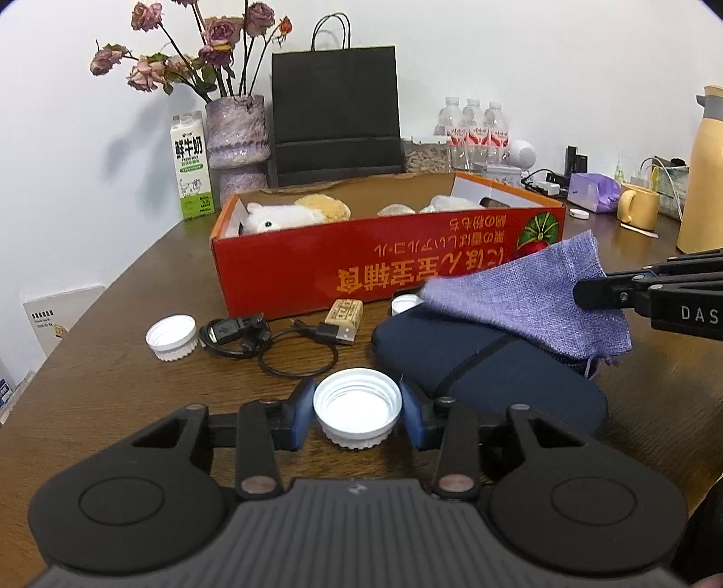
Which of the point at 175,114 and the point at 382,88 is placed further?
the point at 175,114

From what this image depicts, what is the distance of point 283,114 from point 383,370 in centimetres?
58.5

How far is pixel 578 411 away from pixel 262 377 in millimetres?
179

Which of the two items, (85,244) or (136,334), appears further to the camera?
(85,244)

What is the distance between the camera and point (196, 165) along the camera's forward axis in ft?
1.997

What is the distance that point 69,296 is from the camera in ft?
2.485

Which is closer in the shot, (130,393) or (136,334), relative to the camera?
(130,393)

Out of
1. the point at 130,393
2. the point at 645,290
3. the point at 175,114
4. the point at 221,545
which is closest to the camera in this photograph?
the point at 221,545

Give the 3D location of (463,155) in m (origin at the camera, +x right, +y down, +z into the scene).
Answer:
(0.233, -0.328, 0.676)

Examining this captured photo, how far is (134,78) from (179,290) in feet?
1.399

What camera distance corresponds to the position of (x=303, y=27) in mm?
574

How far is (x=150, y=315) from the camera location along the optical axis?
0.283 meters

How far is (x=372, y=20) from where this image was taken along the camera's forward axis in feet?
1.919

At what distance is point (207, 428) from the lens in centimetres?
8.8

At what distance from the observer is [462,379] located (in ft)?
0.506

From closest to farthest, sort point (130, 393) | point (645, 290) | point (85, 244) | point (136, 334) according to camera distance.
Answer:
point (645, 290) → point (130, 393) → point (136, 334) → point (85, 244)

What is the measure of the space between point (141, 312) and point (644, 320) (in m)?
0.480

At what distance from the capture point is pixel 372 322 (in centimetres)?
25.2

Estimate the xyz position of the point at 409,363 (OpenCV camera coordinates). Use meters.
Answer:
(0.027, 0.032, 0.175)

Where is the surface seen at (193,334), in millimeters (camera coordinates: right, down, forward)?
(-121, 23, 227)

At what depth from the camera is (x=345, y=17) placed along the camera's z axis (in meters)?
0.573

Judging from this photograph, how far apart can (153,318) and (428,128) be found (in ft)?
2.400

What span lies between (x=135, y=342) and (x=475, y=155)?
759 millimetres
